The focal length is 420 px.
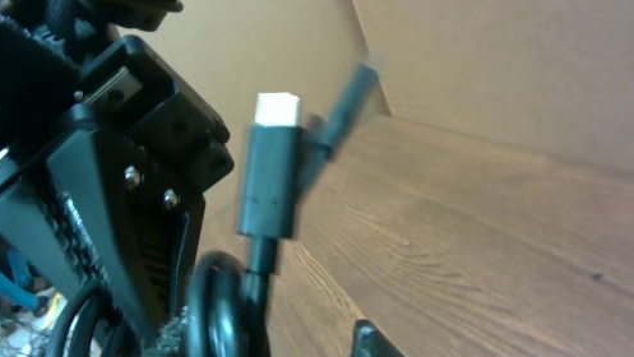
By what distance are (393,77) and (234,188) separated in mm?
451

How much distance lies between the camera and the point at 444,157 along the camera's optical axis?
78.4cm

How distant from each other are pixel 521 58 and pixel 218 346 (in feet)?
2.15

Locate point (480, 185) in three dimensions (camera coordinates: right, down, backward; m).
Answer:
(0.254, 0.011, -0.670)

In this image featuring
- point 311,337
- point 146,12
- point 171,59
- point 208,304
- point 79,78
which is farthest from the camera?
point 171,59

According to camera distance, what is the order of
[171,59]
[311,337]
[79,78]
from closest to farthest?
[79,78]
[311,337]
[171,59]

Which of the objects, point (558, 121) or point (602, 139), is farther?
point (558, 121)

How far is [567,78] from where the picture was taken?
0.57 metres

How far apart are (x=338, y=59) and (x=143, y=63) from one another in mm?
916

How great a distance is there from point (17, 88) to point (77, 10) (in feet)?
0.26

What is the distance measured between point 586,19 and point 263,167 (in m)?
0.56

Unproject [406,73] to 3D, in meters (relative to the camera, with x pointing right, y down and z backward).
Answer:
(0.186, -0.222, -0.895)

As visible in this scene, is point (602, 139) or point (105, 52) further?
point (602, 139)

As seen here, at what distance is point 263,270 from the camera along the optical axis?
0.284ft

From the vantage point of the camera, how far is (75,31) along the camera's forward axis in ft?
0.59

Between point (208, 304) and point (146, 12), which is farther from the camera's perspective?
point (146, 12)

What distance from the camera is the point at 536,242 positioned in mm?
530

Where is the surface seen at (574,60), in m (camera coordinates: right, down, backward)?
(0.321, -0.148, -0.545)

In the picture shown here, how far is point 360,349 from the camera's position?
0.273ft

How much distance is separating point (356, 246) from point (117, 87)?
56.1 centimetres

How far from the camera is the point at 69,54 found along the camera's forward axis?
0.17 meters

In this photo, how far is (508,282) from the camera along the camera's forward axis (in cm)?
49.6

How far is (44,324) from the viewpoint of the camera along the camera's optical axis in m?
2.76
